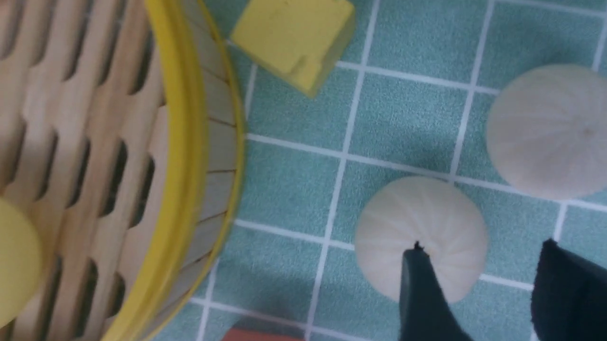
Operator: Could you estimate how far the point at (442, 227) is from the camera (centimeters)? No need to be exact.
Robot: 16
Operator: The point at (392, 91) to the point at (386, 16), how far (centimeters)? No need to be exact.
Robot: 3
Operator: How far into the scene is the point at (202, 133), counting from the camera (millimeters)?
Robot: 143
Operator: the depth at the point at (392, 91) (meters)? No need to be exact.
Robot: 0.19
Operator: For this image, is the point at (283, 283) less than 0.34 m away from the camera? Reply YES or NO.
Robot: YES
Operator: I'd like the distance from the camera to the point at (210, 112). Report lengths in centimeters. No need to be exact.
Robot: 16
